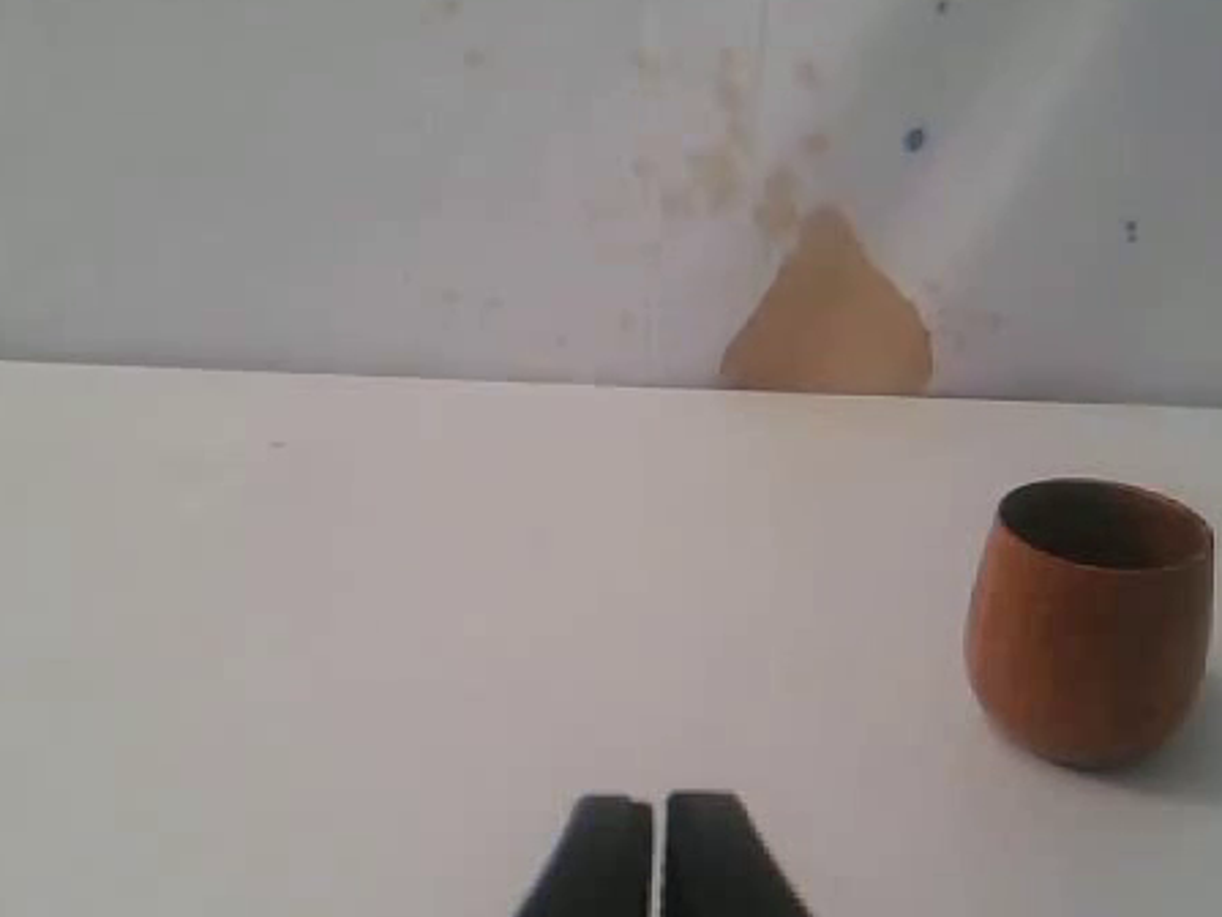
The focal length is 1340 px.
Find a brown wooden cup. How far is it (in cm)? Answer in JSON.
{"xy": [1089, 620], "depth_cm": 41.0}
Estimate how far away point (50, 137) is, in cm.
71.3
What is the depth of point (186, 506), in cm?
61.1
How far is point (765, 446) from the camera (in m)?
0.680
